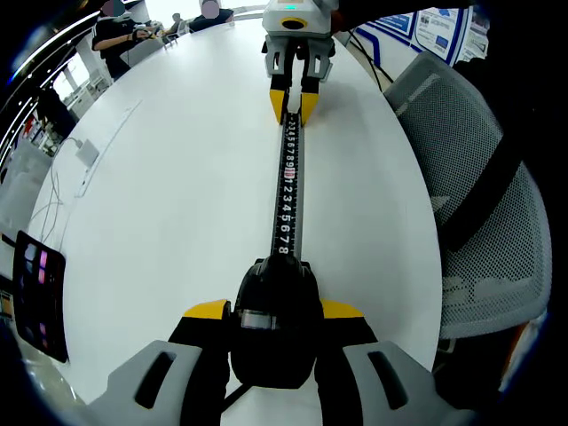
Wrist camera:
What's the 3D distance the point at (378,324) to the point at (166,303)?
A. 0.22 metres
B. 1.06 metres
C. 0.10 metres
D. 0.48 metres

A

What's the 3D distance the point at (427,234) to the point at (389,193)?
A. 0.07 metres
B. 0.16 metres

A

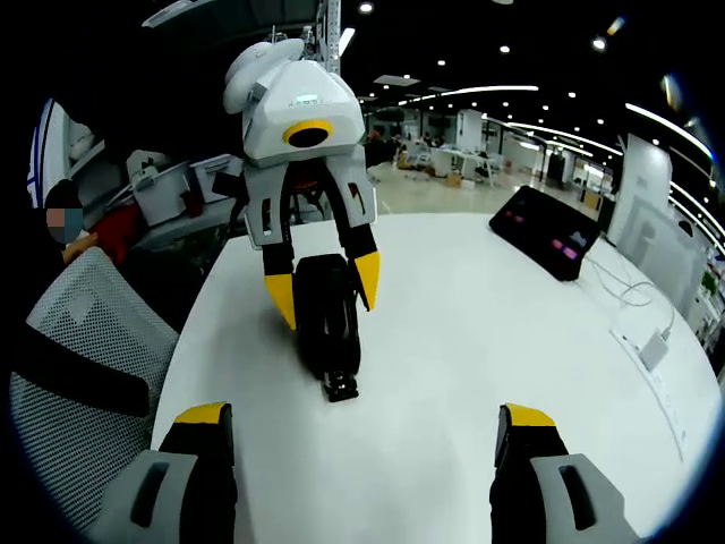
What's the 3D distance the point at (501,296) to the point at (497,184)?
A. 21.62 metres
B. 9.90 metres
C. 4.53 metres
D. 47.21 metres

C

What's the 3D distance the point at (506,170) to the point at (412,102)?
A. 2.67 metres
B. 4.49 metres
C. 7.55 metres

A

